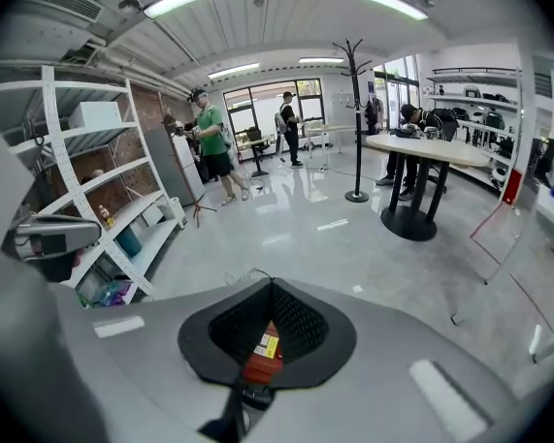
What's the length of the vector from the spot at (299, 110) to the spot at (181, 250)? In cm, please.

527

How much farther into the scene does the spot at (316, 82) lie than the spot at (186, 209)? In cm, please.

137

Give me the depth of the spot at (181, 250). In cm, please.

141

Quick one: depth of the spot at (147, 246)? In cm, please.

126

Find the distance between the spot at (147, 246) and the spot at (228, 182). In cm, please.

133

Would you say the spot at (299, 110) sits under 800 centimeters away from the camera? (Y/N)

Y

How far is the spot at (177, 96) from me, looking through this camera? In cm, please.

256

